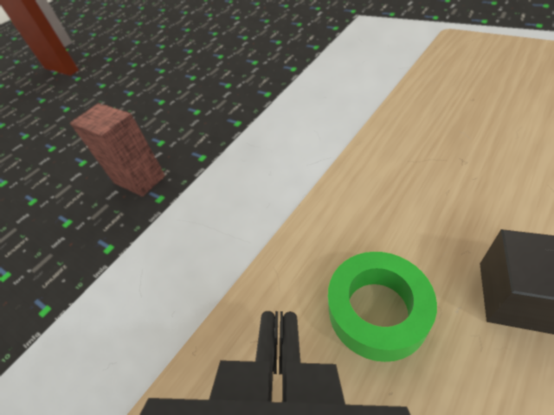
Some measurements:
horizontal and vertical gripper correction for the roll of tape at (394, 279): right: 0.063 m, then up: 0.012 m
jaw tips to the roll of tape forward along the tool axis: 0.030 m
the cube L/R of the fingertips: right
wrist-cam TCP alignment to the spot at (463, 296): right: 0.101 m, then up: 0.002 m
